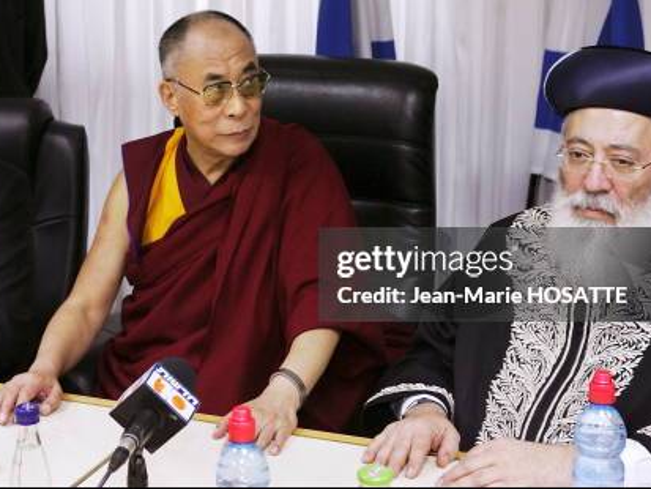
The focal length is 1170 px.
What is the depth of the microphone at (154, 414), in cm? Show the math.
Edges: (189, 365), (109, 470)
True size parallel to the image plane ≈ 17.5 cm
Apparent size = √((189 − 109)² + (470 − 365)²) = 132 px
Depth = focal length × true size ÷ apparent size = 1170 × 17.5 ÷ 132 = 155.1 cm
